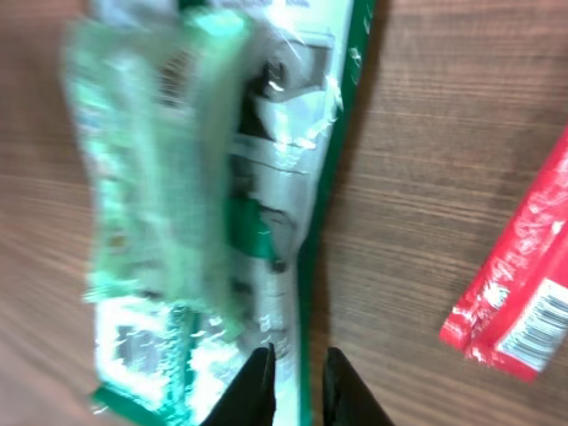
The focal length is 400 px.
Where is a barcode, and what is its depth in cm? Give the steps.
Position in the image: (556, 307)
Opposite edges: (524, 310), (563, 337)
Size in pixels = sqrt((563 - 524)**2 + (337 - 310)**2) = 47 px
Physical size ~ 1.5 cm
Distance from the camera = focal length * physical size / size in pixels = 400 * 1.5 / 47 = 12.8 cm
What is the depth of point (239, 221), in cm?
15.7
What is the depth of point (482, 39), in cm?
12.1
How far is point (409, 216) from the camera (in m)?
0.144
